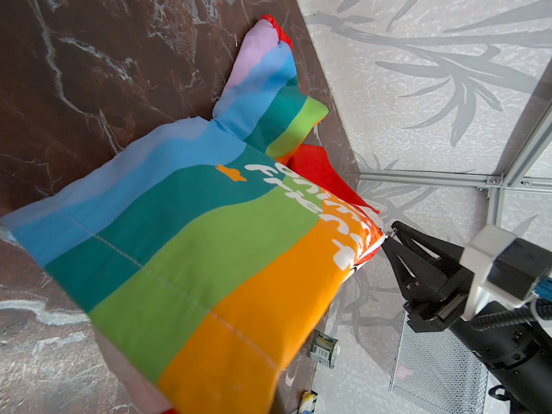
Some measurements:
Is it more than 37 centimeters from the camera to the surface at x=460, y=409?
yes
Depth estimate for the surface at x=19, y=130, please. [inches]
5.8 inches
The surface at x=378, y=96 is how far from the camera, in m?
0.652 meters
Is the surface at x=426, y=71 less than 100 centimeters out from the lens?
yes
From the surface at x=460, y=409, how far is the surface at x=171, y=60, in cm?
93.9 centimeters
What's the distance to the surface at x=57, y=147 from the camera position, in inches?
6.6 inches
